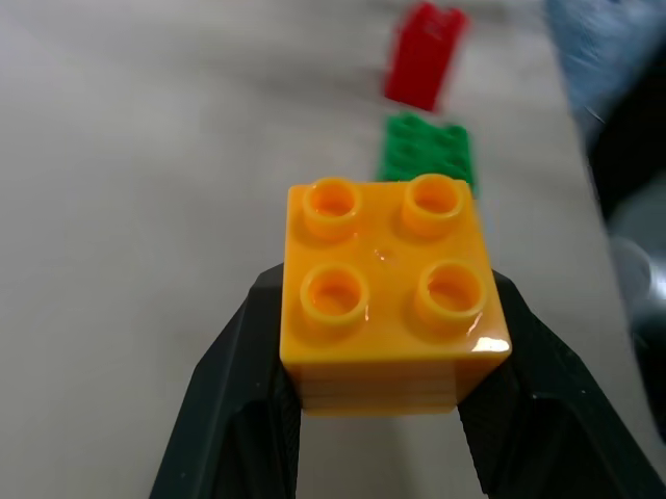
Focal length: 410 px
Depth estimate for point 427,364, please. Use centimeters.
6.4
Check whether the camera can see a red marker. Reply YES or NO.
NO
Between point 486,271 and point 387,256, how far is it, in centimeters?
1.7
Locate a yellow-orange cube and estimate the distance from the camera (centimeters). Write "not visible" for anything that's not in the picture.
390,294, 6.7 cm
